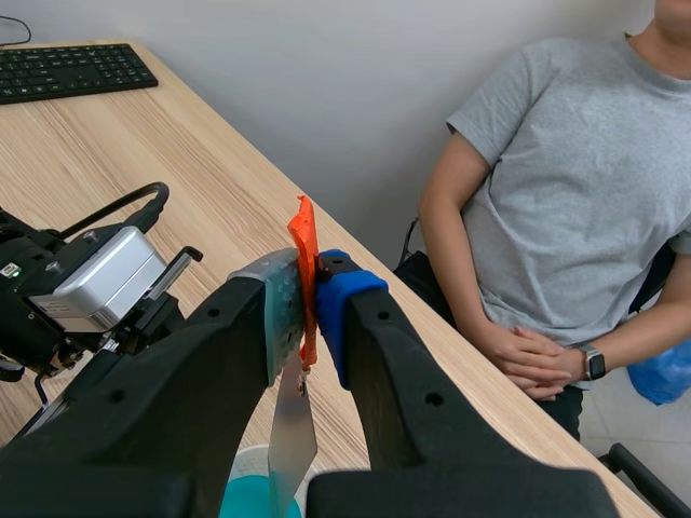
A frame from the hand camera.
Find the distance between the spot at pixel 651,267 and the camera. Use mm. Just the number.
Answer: 797
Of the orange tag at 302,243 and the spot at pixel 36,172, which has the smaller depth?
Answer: orange tag at 302,243
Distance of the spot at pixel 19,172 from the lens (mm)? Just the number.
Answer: 510
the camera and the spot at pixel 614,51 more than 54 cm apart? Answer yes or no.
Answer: yes
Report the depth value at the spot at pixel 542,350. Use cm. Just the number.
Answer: 69
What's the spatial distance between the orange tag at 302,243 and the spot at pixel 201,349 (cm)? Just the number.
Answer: 5
